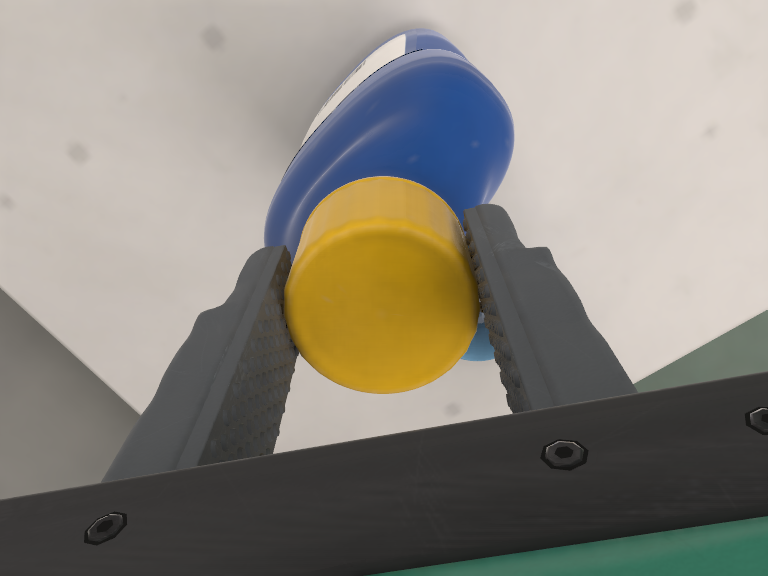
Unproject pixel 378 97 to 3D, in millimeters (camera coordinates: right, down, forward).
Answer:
(-2, -66, 224)

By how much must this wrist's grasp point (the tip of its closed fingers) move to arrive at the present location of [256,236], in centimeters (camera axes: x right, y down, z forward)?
(-8.5, -2.8, 25.1)

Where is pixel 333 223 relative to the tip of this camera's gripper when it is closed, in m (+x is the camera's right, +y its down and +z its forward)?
(-0.012, -0.009, -0.030)

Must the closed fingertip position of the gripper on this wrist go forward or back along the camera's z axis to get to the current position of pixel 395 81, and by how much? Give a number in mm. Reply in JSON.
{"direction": "forward", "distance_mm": 39}

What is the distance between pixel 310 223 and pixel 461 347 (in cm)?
5.3

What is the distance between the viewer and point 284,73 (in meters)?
0.39

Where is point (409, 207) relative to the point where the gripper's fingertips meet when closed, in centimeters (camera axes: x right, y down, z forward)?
(0.7, -1.3, -2.5)

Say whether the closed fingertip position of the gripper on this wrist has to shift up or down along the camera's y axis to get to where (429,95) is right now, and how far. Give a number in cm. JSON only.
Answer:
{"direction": "up", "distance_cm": 5.7}

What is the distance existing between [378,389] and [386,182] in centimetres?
5.6

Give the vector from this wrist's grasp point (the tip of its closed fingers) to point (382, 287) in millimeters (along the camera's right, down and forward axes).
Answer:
(0, 6, -29)

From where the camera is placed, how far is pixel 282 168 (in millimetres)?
417

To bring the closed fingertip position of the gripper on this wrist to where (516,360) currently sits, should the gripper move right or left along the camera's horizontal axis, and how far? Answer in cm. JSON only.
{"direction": "right", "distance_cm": 2.2}

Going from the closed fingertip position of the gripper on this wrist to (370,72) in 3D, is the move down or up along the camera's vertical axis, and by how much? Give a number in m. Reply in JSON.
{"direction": "up", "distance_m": 0.097}

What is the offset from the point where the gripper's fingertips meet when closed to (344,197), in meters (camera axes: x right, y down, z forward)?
(-0.010, -0.017, -0.014)

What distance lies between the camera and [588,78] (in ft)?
1.28

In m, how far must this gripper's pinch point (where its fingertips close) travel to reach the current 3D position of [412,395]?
0.32

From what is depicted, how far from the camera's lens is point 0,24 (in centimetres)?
38.1

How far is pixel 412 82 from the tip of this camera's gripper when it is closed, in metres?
0.07

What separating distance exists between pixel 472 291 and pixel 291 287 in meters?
0.04

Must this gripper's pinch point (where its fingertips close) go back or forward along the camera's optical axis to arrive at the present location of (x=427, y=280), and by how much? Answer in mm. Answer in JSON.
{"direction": "back", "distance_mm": 30}
